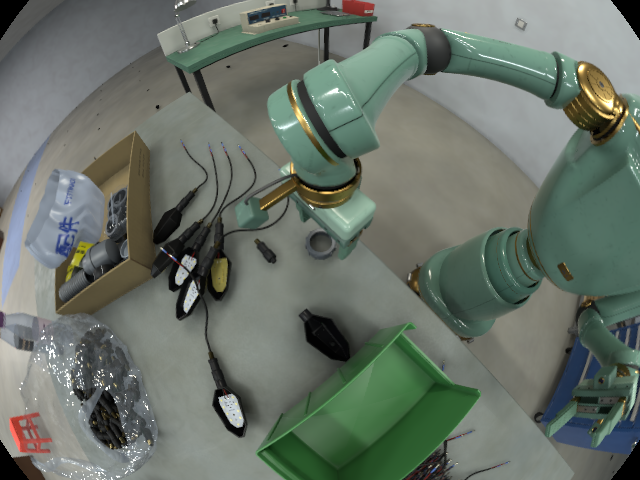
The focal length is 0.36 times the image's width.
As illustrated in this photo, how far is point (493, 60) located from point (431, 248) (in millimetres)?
1134

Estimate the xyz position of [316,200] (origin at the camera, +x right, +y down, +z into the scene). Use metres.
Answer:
(-0.003, -0.036, 0.206)

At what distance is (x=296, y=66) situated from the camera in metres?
2.10

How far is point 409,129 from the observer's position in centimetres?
161.7

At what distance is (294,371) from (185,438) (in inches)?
10.41

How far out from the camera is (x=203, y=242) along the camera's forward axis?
15.18 inches

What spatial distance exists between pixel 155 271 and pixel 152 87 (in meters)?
3.81

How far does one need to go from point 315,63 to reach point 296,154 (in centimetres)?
284.5

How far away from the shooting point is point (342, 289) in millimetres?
366

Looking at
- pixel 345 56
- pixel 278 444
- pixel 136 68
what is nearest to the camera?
pixel 278 444

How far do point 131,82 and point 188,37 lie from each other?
11.830 ft

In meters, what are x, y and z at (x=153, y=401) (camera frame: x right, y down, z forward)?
(-0.316, 0.306, 0.270)

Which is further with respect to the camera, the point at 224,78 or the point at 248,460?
the point at 224,78

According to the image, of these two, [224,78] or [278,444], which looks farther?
[224,78]

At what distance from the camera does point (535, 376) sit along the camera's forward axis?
0.83 meters

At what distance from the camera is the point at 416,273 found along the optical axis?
1.01 meters

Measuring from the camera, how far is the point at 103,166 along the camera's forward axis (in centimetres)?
43.8

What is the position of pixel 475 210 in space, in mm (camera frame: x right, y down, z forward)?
(1078, -205, 1313)

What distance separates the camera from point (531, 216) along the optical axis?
1.299 ft

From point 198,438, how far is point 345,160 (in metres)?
0.48

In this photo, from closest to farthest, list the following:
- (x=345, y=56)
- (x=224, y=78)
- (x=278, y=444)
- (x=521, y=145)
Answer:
(x=278, y=444), (x=521, y=145), (x=224, y=78), (x=345, y=56)

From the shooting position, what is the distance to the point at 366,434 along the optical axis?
0.26 metres

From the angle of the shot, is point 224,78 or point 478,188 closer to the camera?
point 478,188
